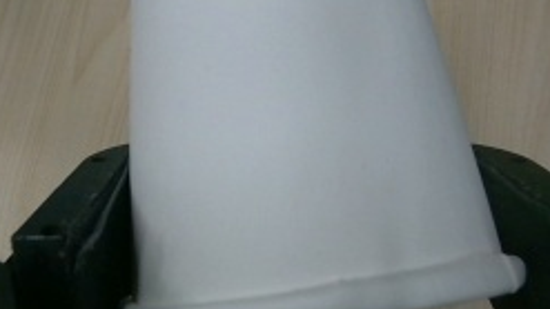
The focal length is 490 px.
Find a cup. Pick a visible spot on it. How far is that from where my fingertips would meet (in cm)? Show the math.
Where the fingertips would meet: pixel (303, 172), depth ~ 11.4 cm
Cup: pixel (292, 96), depth ~ 7.1 cm
Forward = object depth - fingertip depth = 7.1 - 11.4 = -4.3 cm
Right of the fingertips ~ -0.5 cm
Down from the fingertips ~ -1.4 cm
Distance = sqrt(forward**2 + right**2 + down**2) = sqrt((-4.3)**2 + (-0.5)**2 + (-1.4)**2) = 4.5 cm
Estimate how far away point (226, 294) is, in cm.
6.7
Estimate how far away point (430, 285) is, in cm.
6.4
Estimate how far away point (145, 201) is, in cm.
7.7
